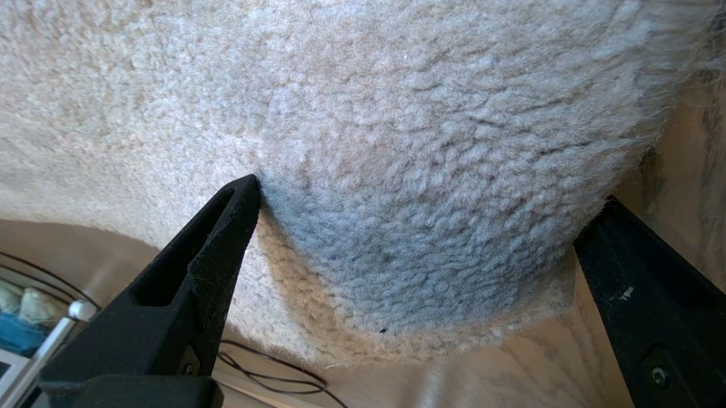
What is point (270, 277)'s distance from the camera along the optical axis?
185 mm

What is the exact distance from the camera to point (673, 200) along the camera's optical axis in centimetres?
12.4

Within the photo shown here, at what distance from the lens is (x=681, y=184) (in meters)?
0.120

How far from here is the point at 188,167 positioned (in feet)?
0.592

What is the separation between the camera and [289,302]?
18.4 centimetres

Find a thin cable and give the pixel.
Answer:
[279,383]

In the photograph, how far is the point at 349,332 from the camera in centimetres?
18.6

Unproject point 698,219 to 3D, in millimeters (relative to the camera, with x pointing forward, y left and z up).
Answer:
(125, -110, -5)

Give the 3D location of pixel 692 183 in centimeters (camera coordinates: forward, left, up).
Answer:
(11.9, -10.2, 0.6)

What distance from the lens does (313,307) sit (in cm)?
18.5

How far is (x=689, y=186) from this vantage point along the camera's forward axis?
11.9 centimetres
